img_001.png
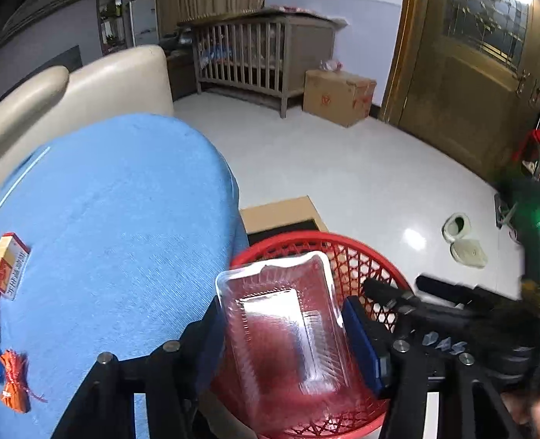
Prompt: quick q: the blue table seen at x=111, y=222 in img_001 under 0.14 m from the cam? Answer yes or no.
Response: no

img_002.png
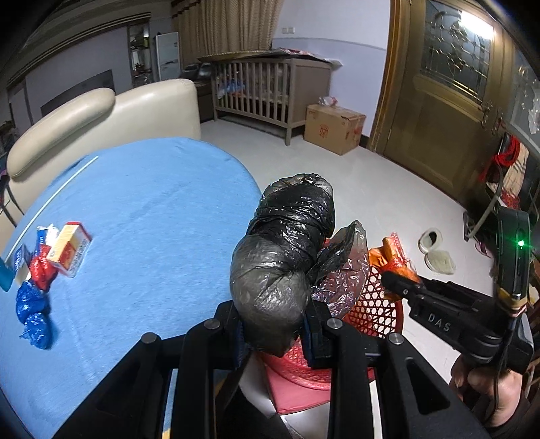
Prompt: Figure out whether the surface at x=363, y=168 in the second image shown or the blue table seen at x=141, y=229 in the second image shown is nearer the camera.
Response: the blue table seen at x=141, y=229 in the second image shown

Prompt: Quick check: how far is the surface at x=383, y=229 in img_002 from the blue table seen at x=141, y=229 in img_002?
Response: 1.27 m

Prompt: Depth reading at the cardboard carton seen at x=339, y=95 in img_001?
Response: 1.57 m

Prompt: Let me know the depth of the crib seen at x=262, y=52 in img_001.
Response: 1.53 m

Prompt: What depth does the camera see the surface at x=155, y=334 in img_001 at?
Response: 0.16 m

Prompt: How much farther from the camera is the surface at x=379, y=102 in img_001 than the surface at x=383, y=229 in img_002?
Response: 0.60 m

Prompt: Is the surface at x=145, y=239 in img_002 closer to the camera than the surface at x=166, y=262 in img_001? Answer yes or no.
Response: no

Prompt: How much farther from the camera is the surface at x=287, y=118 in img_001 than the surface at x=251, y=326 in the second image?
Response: 1.70 m

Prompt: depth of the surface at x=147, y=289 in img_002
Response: 0.22 m

